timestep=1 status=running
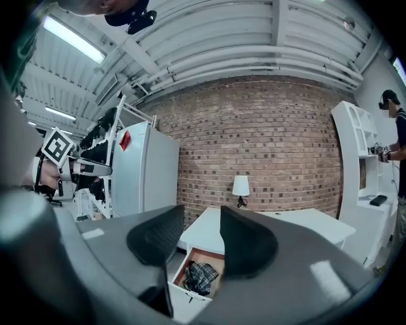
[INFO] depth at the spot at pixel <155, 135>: 30 inches
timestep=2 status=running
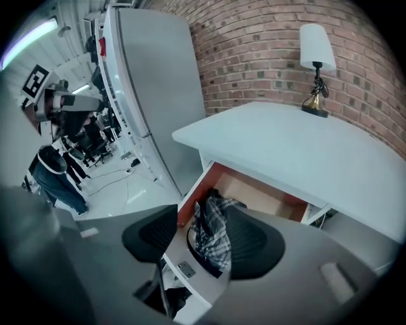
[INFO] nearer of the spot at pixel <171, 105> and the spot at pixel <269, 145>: the spot at pixel <269, 145>
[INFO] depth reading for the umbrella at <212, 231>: 9 inches
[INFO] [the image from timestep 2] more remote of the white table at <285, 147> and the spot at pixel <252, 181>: the spot at pixel <252, 181>
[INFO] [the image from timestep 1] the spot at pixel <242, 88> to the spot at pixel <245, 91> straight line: 3 inches
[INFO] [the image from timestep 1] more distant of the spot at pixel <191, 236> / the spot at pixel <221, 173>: the spot at pixel <221, 173>
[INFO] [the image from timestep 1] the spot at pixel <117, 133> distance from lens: 32 inches
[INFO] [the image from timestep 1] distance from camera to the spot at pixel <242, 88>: 41 inches
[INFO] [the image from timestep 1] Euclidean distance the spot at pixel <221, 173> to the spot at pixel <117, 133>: 47 inches
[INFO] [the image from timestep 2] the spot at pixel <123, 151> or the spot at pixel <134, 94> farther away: the spot at pixel <123, 151>
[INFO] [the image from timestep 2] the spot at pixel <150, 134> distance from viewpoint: 19 inches
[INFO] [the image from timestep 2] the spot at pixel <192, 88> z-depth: 23 inches
